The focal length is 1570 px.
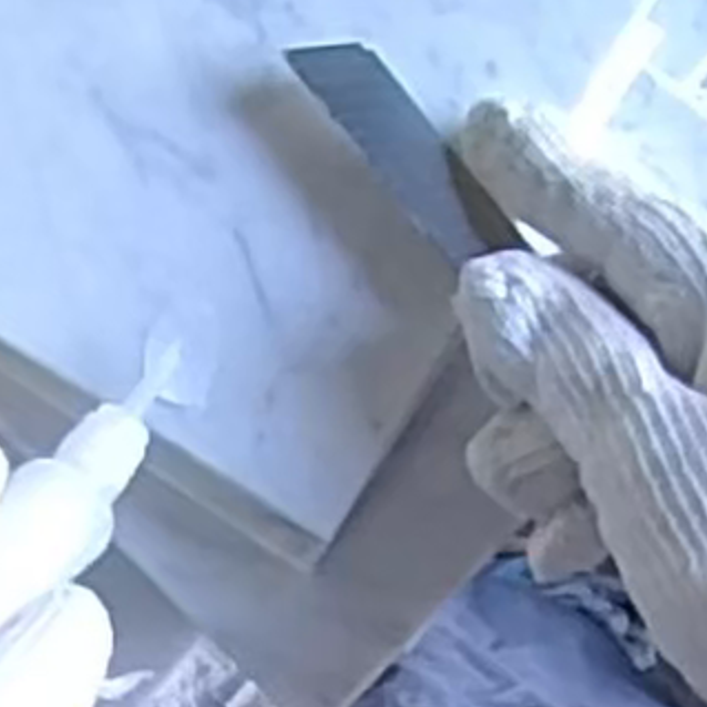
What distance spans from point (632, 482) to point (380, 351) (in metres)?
0.070

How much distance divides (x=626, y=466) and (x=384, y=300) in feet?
0.235

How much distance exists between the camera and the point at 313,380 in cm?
36.2

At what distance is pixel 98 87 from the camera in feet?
1.179

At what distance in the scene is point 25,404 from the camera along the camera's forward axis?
0.370m

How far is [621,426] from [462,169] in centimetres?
7.2

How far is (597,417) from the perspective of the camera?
321 millimetres

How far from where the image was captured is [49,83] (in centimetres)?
35.9

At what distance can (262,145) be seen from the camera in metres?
0.360

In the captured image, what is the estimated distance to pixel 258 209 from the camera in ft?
1.184

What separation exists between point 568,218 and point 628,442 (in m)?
0.052

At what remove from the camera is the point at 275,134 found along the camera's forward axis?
0.359 meters

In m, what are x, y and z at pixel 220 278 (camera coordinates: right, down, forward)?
(-0.031, -0.017, 0.360)

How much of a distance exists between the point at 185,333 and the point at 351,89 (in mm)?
67

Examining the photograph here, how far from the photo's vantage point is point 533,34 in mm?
362

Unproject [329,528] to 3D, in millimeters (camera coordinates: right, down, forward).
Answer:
(-6, 40, 364)

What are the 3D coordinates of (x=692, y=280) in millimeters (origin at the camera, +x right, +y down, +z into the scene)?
(69, -15, 325)

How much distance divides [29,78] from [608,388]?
15.0cm
